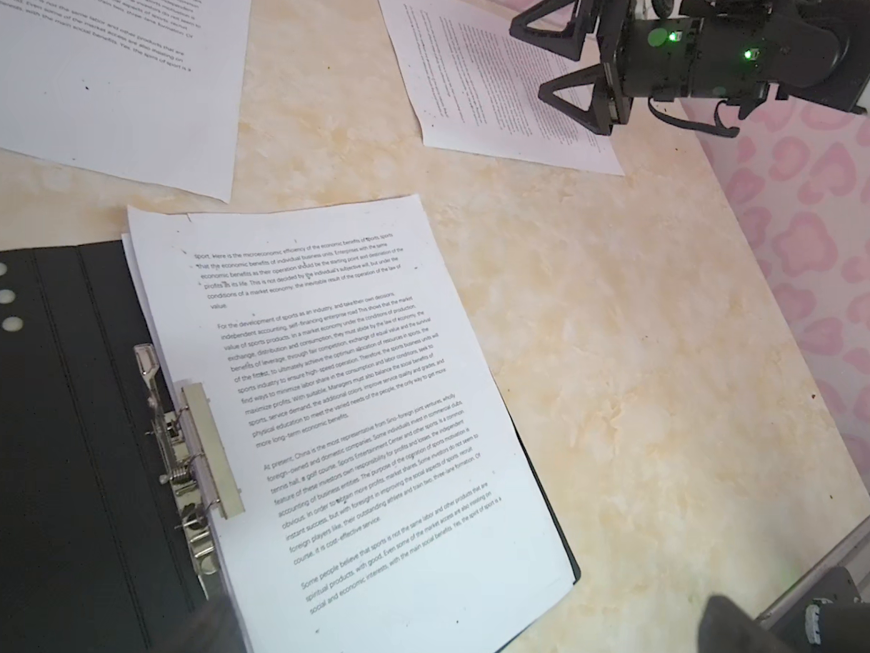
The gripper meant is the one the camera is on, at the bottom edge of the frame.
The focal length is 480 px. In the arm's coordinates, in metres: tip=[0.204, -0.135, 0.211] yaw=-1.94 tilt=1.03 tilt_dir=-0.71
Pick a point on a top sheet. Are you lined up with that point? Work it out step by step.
Top sheet: pixel (56, 41)
Going straight down, the gripper lands at: (266, 620)
Error right in the image ≈ -0.182 m
Error up in the image ≈ 0.308 m
Image right, in the arm's axes = (cos(yaw), sin(yaw)) = (cos(-1.94), sin(-1.94)) = (-0.361, -0.933)
Image up, in the arm's axes = (-sin(yaw), cos(yaw)) = (0.933, -0.361)
Move = error right × image right + error up × image up = -0.182 × (-0.361, -0.933) + 0.308 × (0.933, -0.361) = (0.353, 0.059) m
Target = tip + move = (0.204, -0.135) + (0.353, 0.059) = (0.557, -0.076) m
Distance to move = √(0.353² + 0.059²) = 0.358 m
Lined up (within 0.02 m)? 0.358 ≥ 0.02, so no
